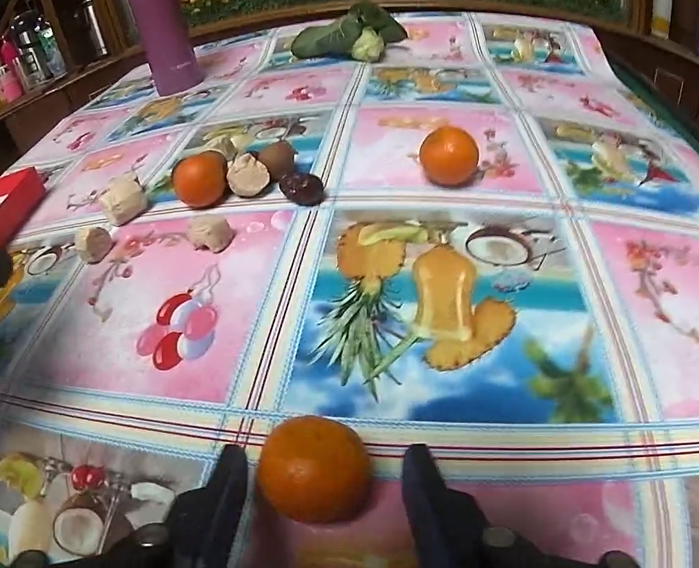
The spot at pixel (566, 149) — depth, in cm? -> 27.2 cm
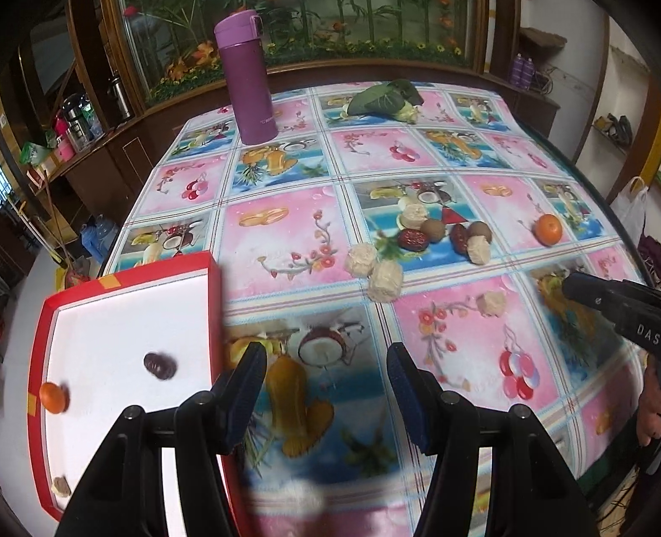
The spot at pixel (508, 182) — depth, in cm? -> 28.4 cm
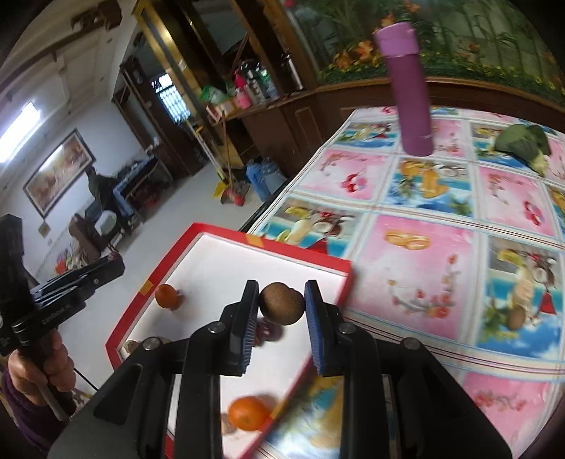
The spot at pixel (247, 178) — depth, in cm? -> 211.9 cm
